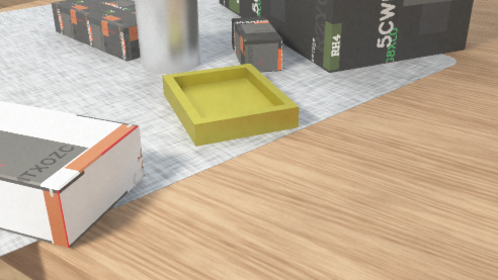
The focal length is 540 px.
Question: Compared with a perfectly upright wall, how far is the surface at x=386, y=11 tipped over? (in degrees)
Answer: 0

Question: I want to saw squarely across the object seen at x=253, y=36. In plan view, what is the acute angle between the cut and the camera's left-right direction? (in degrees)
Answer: 10

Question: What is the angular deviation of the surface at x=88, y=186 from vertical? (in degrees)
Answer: 0

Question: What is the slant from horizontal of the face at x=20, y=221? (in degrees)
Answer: 90

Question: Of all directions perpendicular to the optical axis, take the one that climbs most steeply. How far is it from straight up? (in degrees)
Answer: 28

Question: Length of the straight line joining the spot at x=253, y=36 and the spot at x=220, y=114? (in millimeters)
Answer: 98

